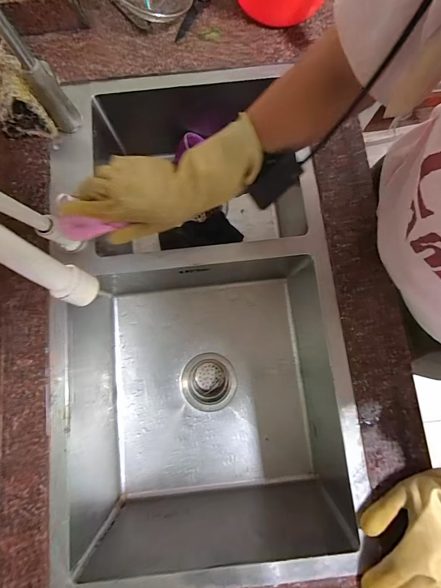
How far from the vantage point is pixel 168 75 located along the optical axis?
49.8 centimetres

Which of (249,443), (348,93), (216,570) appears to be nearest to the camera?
(348,93)

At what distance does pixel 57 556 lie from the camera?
429 mm

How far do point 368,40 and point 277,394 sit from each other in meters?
0.559

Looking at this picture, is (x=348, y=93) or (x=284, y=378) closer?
(x=348, y=93)

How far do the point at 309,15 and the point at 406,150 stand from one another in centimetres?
34.5

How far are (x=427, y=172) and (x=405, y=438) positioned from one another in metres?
0.375

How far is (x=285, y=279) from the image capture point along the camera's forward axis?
2.113 ft

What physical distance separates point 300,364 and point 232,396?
5.85 inches

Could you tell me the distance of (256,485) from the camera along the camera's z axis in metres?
0.603

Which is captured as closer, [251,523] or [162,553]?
[162,553]

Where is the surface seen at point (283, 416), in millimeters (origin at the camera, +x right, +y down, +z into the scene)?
(123, 231, 620)

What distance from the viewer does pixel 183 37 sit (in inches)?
19.78

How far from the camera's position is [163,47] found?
50.3cm

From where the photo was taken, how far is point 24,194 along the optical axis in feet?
1.539

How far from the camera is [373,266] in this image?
0.461m

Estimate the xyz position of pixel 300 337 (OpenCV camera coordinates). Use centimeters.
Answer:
(16.3, 8.3, 63.9)

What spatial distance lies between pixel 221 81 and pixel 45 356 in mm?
517

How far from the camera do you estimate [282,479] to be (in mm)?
609

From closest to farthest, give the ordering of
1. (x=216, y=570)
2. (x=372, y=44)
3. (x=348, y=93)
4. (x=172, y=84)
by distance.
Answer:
1. (x=372, y=44)
2. (x=348, y=93)
3. (x=216, y=570)
4. (x=172, y=84)

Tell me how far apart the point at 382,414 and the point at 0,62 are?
0.731 meters

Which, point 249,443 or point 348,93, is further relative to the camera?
point 249,443

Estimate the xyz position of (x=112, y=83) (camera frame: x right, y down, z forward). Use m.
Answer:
(-0.181, -0.357, 0.497)
